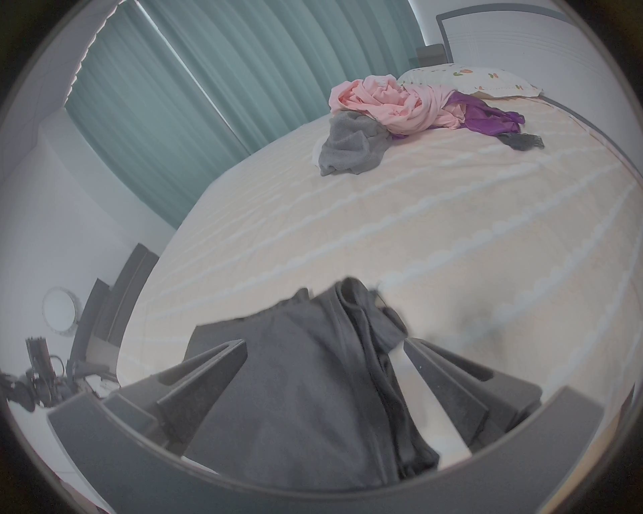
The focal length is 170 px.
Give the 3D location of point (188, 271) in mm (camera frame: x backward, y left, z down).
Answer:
(-414, 377, 39)

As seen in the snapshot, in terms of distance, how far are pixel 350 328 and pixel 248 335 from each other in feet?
0.403

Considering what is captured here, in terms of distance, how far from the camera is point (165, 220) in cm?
183.2

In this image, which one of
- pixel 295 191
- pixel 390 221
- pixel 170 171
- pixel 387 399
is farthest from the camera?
pixel 170 171

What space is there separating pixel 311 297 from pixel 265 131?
5.156ft

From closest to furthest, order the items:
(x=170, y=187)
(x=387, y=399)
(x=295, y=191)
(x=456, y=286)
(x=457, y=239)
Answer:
(x=387, y=399)
(x=456, y=286)
(x=457, y=239)
(x=295, y=191)
(x=170, y=187)

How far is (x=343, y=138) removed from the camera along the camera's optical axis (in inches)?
11.81

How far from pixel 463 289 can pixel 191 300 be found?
0.464 metres

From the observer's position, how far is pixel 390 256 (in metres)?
0.184

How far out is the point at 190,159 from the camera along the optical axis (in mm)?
1308

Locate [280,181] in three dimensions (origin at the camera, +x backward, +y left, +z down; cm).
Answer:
(-45.3, 11.6, -21.1)

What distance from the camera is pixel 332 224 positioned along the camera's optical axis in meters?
0.255

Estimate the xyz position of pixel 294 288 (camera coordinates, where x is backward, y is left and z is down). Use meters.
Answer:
(-0.217, 0.034, 0.039)

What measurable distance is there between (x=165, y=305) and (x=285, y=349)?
471 millimetres

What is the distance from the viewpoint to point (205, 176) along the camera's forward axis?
4.849ft

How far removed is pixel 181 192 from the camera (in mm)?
1573

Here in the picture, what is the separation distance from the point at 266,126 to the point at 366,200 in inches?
57.50

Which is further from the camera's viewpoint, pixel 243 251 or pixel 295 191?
pixel 295 191

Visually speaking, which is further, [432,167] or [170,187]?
[170,187]

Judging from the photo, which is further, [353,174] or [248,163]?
[248,163]

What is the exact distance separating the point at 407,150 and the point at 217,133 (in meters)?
1.636

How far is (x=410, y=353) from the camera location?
0.081 m

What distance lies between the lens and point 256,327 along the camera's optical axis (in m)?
0.187
